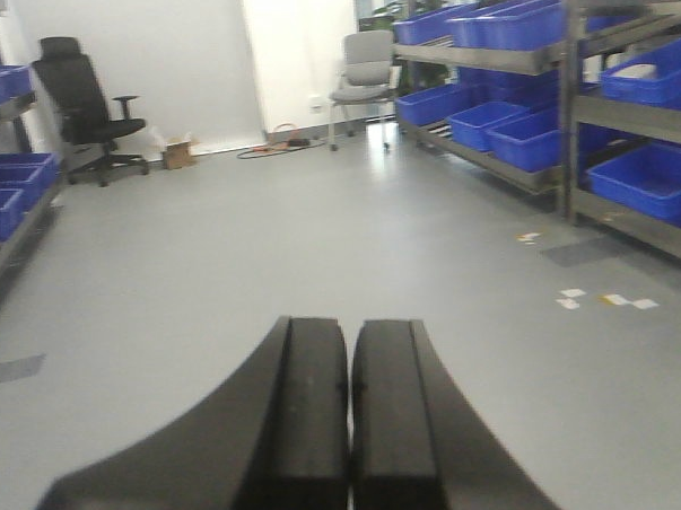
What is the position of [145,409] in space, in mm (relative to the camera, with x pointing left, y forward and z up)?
(564, 1624, -443)

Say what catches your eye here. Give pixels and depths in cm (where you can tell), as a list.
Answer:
- grey chair (366, 77): 449.4 cm
- black chair (85, 110)
- white wall (142, 47)
- small brown box (179, 152)

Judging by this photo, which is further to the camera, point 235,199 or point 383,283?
point 235,199

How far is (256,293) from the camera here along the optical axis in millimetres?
2202

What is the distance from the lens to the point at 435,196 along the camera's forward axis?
299.0cm

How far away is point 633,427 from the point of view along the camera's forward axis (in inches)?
53.39

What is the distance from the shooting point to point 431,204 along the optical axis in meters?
2.88

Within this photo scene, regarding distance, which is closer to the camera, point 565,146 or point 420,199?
point 565,146

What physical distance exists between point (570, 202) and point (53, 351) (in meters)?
2.20

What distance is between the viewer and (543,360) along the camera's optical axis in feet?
5.33

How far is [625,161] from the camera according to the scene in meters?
2.38

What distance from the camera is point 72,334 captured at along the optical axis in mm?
2071

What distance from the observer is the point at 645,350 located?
1606mm

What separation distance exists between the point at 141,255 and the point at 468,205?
165.1cm

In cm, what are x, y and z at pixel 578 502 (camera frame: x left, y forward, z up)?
(-48.9, 118.7, -50.9)

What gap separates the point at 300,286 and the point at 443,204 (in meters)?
1.02

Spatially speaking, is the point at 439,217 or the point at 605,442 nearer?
the point at 605,442

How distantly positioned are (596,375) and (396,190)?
182.5 centimetres
